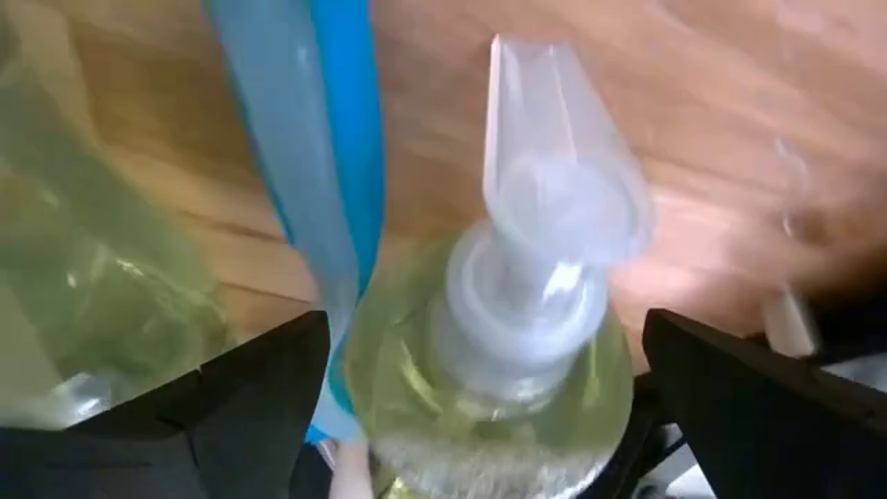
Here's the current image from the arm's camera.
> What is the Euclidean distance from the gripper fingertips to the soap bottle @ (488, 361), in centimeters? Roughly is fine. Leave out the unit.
2
